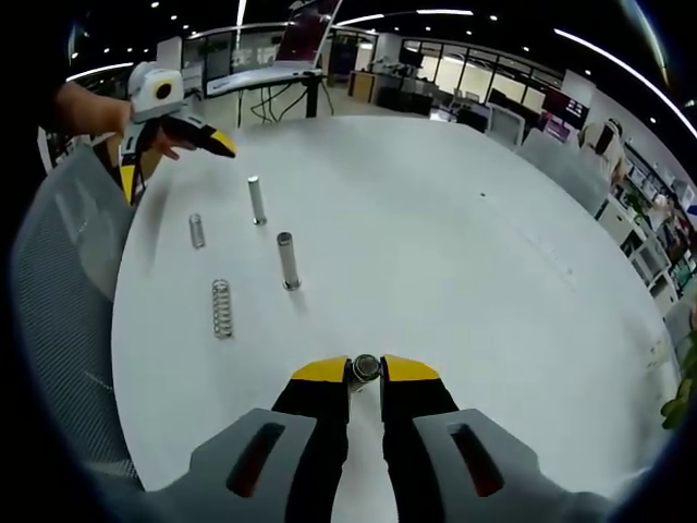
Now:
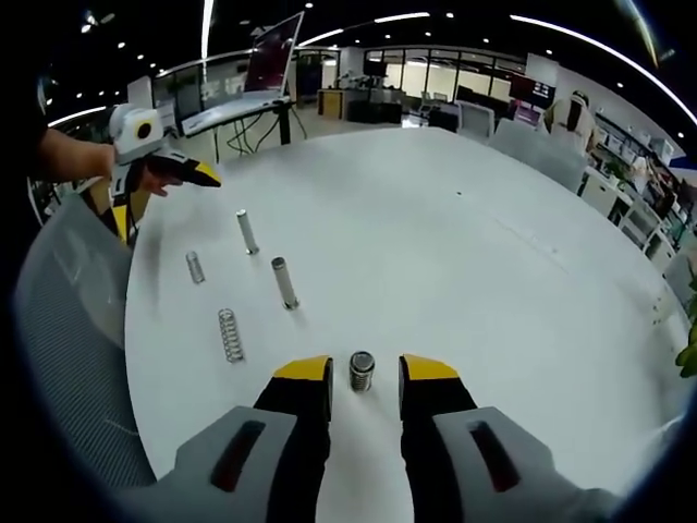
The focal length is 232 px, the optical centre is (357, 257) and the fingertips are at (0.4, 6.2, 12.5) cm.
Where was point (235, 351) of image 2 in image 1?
[224, 327]
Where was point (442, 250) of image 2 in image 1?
[458, 251]
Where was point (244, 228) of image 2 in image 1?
[254, 196]
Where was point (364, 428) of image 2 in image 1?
[358, 429]
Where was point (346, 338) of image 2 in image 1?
[346, 329]
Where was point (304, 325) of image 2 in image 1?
[303, 308]
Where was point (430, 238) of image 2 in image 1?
[447, 236]
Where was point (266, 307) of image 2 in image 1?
[264, 283]
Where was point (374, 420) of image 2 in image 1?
[365, 421]
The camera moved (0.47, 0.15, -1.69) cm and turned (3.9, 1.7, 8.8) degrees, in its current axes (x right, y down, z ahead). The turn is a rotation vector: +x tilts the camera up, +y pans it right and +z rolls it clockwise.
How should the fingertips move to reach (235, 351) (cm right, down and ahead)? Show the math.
Same point in image 1: (224, 327)
Lens distortion: too large to triangulate
Depth by eye ≈ 17.2 cm
Right of the camera ≈ -10.8 cm
Down from the camera ≈ 8.3 cm
From the fingertips = (right, down, depth) - fingertips = (-10.8, 8.3, 17.2) - (0.4, 6.2, 12.5) = (-11.2, 2.1, 4.7) cm
Between the fingers? no
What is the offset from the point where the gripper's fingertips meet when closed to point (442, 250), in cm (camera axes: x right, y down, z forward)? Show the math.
Same point in image 1: (458, 251)
Lens distortion: small
With the camera's turn undone = (458, 251) rotated by (-3.9, -1.7, -8.8) degrees = (449, 252)
Disparity in x = 449 - 442 = 7 px, too small to triangulate
Depth by eye ≈ 28.5 cm
Right of the camera ≈ 10.9 cm
Down from the camera ≈ -1.0 cm
From the fingertips = (right, down, depth) - fingertips = (10.9, -1.0, 28.5) - (0.4, 6.2, 12.5) = (10.5, -7.2, 16.0) cm
Between the fingers? no
